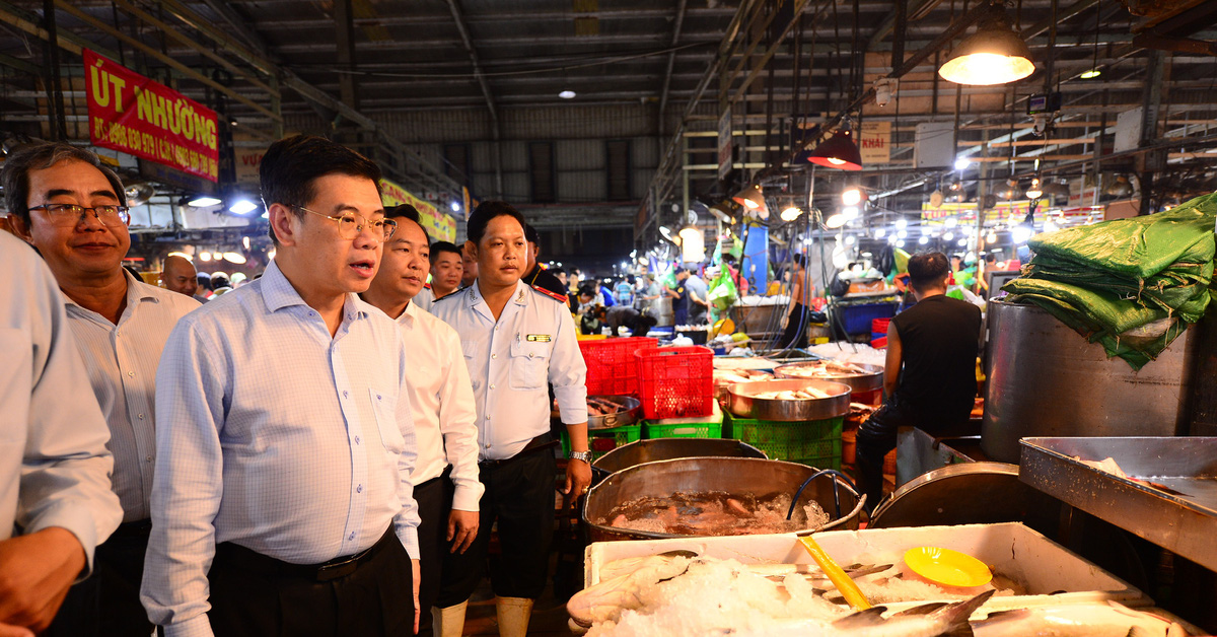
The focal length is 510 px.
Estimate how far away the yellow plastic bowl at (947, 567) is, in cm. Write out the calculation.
Opposite edges: (904, 558), (992, 576)
Physical span ≈ 30.5 cm
Apparent span = √((992 - 904)² + (576 - 558)²) = 90 px
Depth = focal length × physical span / apparent span = 510 × 30.5 / 90 = 172.8 cm
